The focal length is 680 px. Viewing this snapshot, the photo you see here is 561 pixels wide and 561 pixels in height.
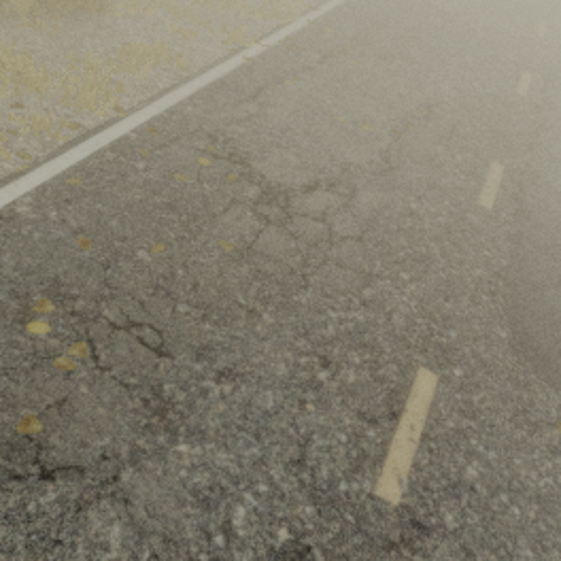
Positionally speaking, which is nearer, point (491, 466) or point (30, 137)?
point (491, 466)

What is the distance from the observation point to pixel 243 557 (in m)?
3.62

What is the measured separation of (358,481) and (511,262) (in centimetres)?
408

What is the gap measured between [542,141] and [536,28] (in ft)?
23.5

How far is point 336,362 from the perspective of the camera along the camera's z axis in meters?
5.25

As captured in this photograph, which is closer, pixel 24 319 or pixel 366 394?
pixel 24 319

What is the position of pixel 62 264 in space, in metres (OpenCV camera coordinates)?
(-1.64, -0.10, 4.97)

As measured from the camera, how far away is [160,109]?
751cm

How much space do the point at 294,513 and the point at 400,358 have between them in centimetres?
198

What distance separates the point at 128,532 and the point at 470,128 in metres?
8.46

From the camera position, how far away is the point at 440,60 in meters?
12.4

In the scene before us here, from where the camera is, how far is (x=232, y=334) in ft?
16.5

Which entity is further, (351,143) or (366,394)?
(351,143)

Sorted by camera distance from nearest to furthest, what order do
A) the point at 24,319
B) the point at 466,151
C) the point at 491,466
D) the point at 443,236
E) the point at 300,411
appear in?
1. the point at 24,319
2. the point at 300,411
3. the point at 491,466
4. the point at 443,236
5. the point at 466,151

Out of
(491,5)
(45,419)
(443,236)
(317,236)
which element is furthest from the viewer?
(491,5)

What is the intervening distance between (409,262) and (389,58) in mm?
5777

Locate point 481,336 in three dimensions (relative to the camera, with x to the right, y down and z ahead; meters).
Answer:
(1.77, 0.55, 6.32)

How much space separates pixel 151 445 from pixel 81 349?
85 cm

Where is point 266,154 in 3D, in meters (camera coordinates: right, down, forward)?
(-0.19, -1.29, 7.52)

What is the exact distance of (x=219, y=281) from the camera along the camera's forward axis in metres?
5.49

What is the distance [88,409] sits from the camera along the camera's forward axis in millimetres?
4010

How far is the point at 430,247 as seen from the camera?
23.7 ft

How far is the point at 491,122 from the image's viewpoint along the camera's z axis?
10941 mm
